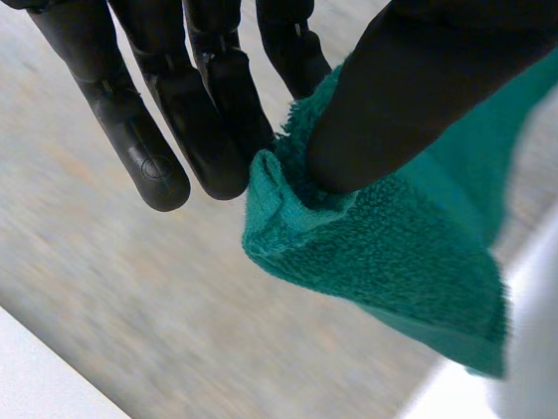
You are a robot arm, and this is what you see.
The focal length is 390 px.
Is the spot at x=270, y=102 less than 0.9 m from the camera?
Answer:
Yes.
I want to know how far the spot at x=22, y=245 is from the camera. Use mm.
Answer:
Roughly 565 mm.
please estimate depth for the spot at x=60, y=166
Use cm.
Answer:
Roughly 57.0 cm.
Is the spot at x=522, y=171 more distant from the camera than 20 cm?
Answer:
Yes.
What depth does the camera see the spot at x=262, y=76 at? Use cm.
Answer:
Roughly 57.6 cm.
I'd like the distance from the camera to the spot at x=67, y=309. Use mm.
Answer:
Roughly 560 mm.
